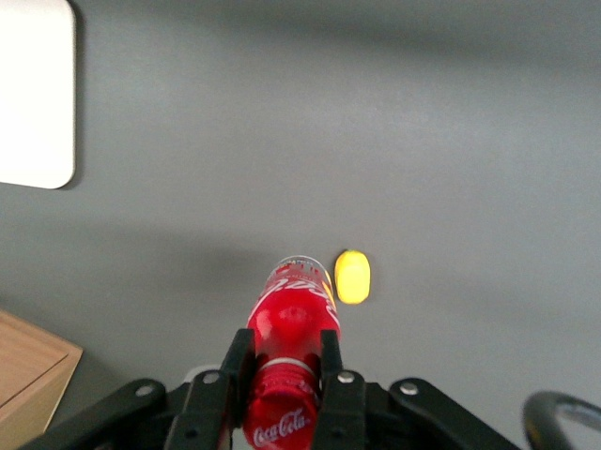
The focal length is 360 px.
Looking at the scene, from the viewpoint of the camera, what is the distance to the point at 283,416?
0.113 metres

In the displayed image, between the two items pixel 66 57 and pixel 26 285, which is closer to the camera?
pixel 66 57

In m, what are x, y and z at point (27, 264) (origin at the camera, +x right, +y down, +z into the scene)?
(-0.433, 0.062, 0.559)

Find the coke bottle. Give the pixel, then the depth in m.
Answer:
[289,328], 0.154 m

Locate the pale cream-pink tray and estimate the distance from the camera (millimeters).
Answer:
[36, 94], 505 millimeters

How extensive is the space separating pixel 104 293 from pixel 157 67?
1.161 feet

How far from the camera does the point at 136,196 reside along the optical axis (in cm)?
53.5

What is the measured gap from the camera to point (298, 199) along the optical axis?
20.95 inches

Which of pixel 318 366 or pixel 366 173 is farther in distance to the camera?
pixel 366 173

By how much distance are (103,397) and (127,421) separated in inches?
25.05

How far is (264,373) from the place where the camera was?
0.129 meters

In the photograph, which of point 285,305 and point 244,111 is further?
point 244,111

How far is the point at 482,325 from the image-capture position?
56.9 cm

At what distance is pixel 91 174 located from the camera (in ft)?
1.736

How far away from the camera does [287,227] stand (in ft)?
1.774

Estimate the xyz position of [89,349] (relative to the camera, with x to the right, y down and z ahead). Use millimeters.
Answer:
(-353, 204, 587)

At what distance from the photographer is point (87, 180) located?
53.1 cm

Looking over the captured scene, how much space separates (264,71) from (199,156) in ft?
0.491

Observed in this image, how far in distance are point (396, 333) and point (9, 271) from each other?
0.617 meters
